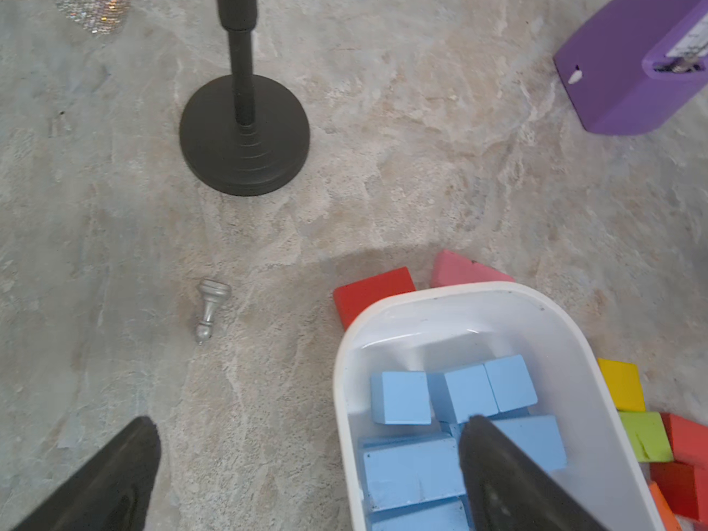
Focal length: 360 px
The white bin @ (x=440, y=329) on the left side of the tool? No
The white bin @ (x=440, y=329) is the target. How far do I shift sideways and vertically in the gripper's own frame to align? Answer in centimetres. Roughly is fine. The sideways and vertical offset from the gripper's axis to the white bin @ (x=440, y=329) is 10 centimetres to the right and 10 centimetres down.
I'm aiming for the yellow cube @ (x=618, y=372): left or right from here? Confirmed: right.
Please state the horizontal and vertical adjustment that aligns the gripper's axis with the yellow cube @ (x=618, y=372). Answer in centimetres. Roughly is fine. Shift 21 centimetres to the right and 11 centimetres down.
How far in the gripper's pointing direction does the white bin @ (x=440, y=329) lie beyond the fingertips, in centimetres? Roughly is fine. Roughly 15 centimetres ahead of the tips.
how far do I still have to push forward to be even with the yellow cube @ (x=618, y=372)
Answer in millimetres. It's 118 millimetres.
